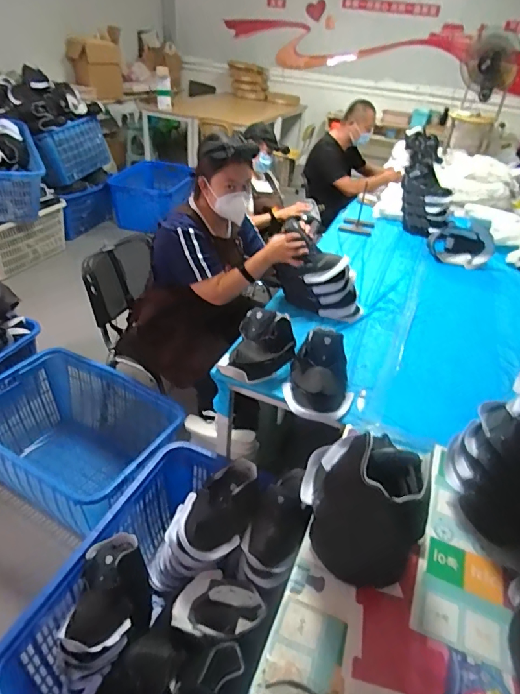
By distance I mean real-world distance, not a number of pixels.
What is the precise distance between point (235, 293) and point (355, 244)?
859mm

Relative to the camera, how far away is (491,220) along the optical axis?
2.379m

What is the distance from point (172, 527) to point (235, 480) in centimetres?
25.8

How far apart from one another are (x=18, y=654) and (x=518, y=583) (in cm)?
112.2

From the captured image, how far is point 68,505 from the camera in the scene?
141.0 cm

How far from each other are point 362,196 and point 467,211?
1.911 feet

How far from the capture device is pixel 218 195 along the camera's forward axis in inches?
60.37

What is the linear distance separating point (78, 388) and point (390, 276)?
56.90 inches

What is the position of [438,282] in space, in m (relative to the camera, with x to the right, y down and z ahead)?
(0.801, -0.289, 2.019)

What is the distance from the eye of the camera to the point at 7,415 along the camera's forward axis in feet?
6.278

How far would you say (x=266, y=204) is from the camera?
8.279 feet

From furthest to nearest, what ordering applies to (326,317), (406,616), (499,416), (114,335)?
(114,335) → (326,317) → (499,416) → (406,616)

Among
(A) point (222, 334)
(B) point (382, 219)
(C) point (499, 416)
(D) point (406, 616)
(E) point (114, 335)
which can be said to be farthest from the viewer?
(B) point (382, 219)

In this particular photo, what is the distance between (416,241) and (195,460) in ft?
5.211

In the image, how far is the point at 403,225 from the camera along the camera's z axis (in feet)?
8.163

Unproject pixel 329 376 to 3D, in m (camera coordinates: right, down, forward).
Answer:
(0.191, 0.081, 1.236)

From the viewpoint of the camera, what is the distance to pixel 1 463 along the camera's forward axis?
1606 millimetres

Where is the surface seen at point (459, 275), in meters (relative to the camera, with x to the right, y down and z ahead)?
(0.918, -0.327, 2.071)

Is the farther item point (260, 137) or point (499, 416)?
point (260, 137)

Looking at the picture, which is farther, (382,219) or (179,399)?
(382,219)

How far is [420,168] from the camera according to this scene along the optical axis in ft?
7.529

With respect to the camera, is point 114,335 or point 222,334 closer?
point 222,334

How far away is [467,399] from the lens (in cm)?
133.1
